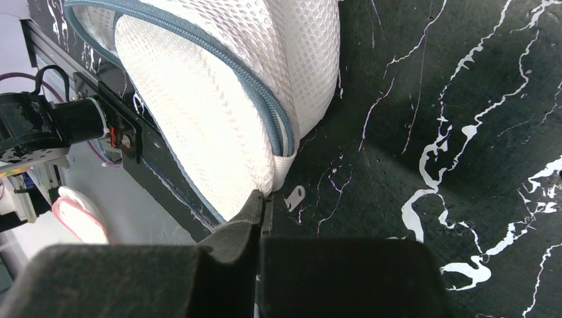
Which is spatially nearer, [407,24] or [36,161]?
[407,24]

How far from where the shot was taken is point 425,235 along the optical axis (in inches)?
7.57

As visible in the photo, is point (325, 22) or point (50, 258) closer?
point (50, 258)

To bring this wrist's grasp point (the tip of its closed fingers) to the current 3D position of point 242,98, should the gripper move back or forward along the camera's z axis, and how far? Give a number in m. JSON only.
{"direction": "back", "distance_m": 0.023}

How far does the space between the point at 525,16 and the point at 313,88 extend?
10.0cm

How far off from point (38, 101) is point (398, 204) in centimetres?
45.6

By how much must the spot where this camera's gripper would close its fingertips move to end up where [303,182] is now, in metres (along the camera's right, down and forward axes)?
(0.027, 0.000, 0.096)

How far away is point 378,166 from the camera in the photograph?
19.8 cm

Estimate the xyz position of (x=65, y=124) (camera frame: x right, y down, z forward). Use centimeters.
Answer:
(-30.4, -5.2, 40.0)

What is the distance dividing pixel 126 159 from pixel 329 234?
0.38 m

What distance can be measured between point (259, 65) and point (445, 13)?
0.348ft

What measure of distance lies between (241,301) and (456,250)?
17.4 centimetres

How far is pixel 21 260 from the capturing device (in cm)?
205.7

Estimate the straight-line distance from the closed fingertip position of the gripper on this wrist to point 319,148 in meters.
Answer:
0.09

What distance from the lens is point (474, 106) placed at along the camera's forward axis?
152 millimetres

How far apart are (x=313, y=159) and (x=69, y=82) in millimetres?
512

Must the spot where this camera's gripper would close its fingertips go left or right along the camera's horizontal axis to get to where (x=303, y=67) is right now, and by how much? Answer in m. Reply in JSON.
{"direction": "right", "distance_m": 0.019}

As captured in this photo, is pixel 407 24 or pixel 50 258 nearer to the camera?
pixel 50 258

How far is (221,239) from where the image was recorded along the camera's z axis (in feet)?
0.27

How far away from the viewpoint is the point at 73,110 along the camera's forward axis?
0.41 metres

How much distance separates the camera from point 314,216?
250 millimetres

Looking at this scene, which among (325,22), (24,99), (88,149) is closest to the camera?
(325,22)

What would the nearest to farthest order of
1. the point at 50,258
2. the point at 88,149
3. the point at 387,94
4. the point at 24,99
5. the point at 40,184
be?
1. the point at 50,258
2. the point at 387,94
3. the point at 24,99
4. the point at 88,149
5. the point at 40,184

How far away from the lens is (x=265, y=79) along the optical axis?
0.12 meters

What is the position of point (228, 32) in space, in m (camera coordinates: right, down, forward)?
(-0.021, -0.050, 0.111)

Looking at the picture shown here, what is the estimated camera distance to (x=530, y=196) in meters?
0.15

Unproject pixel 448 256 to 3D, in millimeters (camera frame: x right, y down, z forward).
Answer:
(110, 62, 187)
